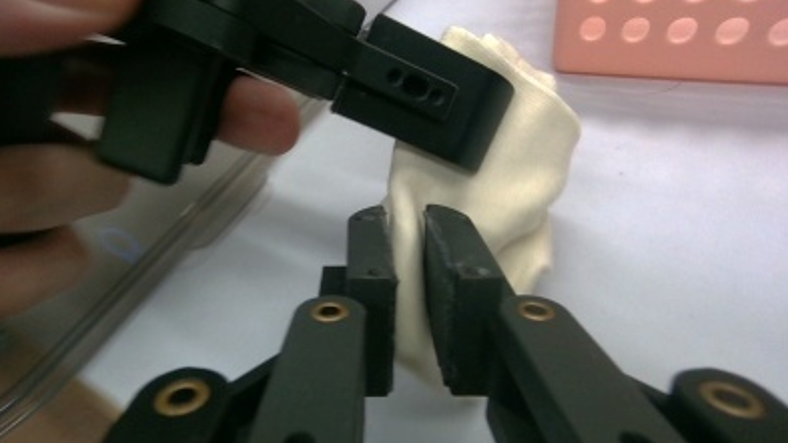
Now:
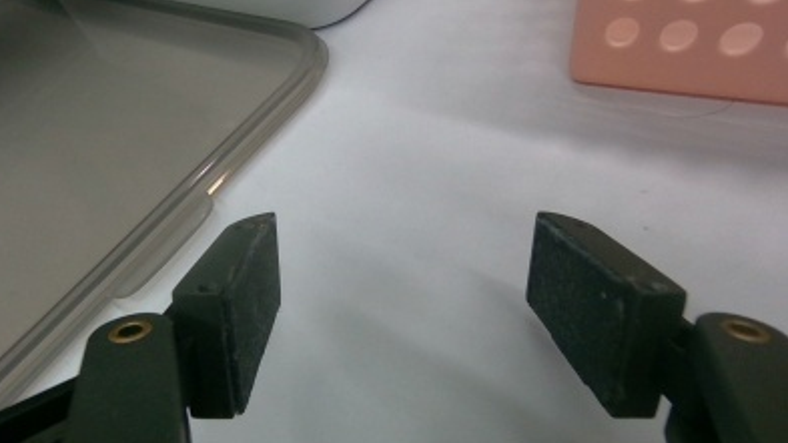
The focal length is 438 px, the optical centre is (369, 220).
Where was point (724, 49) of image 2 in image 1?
[671, 39]
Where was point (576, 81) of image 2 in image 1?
[559, 71]
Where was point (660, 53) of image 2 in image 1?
[623, 44]
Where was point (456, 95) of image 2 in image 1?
hidden
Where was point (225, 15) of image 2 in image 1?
hidden
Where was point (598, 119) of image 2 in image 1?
[578, 98]
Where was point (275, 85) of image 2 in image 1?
hidden
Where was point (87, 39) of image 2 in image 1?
hidden
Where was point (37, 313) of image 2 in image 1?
[124, 265]
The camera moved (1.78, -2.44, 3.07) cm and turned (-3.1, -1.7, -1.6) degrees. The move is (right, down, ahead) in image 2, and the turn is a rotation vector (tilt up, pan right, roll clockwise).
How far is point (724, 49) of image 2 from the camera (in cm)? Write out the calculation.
Match in image 1: (671, 39)
Lens distortion: small
With the camera's turn undone = (671, 39) rotated by (3.1, 1.7, 1.6) degrees = (704, 15)
Shift in y = 15 - 49 = -34 px
Pixels from centre = 15 - 220 = -205 px
Depth = (focal length · move down - pixels from centre · move ahead) / shift = (438 · (-2.44) - (-205) · 3.07) / (-34) = (-1068.72 - (-629.35)) / (-34) = -439.37 / (-34) = 12.9 cm
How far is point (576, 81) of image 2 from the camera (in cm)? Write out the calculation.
Match in image 1: (559, 71)
Lens distortion: small
With the camera's turn undone = (559, 71) rotated by (3.1, 1.7, 1.6) degrees = (583, 48)
Shift in y = 48 - 81 = -33 px
Pixels from centre = 48 - 220 = -172 px
Depth = (focal length · move down - pixels from centre · move ahead) / shift = (438 · (-2.44) - (-172) · 3.07) / (-33) = (-1068.72 - (-528.04)) / (-33) = -540.68 / (-33) = 16.4 cm
